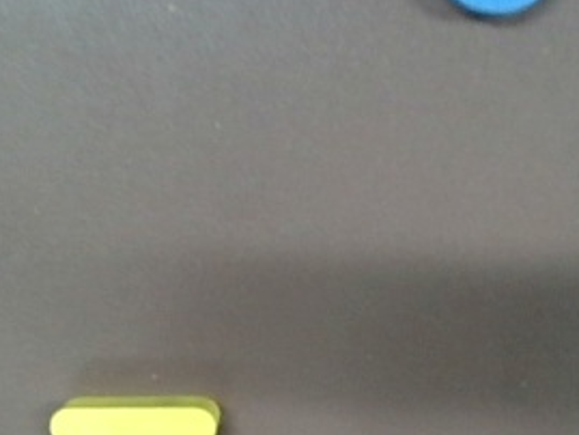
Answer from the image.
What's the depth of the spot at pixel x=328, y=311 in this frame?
approximately 16.9 cm
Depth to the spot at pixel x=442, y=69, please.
approximately 16.3 cm
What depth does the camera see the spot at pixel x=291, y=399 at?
approximately 17.2 cm
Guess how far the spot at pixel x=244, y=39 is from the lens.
approximately 16.4 cm
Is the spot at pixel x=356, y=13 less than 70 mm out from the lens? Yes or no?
no
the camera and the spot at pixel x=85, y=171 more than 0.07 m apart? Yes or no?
yes
